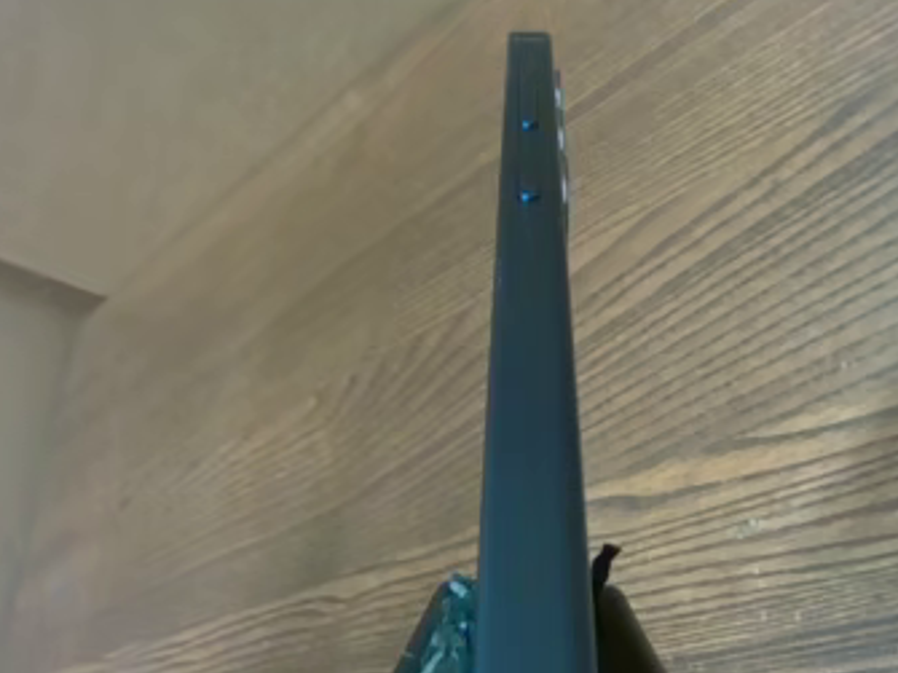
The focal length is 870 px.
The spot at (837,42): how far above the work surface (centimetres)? 0.0 centimeters
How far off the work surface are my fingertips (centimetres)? 20.9 centimeters
